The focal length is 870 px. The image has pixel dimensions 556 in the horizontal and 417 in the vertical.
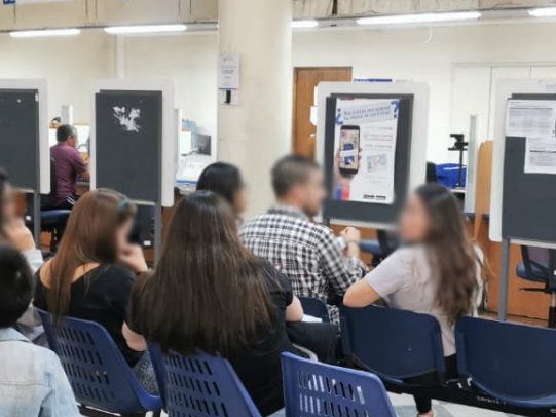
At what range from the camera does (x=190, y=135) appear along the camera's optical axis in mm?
9598

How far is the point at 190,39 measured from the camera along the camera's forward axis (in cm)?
1372

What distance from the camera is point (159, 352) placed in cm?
304

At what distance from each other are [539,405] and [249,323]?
1464 millimetres

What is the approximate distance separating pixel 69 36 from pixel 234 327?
42.1ft

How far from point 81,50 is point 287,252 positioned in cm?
1505

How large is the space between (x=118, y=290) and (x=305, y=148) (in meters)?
0.90

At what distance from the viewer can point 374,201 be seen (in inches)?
32.6

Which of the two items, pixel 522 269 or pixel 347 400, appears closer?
pixel 347 400

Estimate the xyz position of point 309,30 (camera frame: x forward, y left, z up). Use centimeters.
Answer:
(1247, -46, 252)

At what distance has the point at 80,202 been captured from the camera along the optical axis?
887 millimetres

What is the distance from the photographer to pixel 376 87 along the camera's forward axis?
3085 millimetres

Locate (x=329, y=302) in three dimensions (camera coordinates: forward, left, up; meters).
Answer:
(3.26, -0.19, -0.35)

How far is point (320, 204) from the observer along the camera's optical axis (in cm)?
80

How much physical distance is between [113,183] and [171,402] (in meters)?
2.10

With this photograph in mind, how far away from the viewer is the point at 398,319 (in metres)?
3.35

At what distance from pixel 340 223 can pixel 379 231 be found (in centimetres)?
5

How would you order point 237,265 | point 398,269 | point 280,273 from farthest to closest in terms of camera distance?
1. point 280,273
2. point 237,265
3. point 398,269

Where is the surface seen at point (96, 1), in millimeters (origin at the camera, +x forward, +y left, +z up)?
(14369, 2883, 3296)

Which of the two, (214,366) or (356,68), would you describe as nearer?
(214,366)

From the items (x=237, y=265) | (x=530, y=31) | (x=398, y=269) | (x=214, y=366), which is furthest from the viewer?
(x=530, y=31)

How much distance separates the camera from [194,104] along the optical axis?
42.9ft
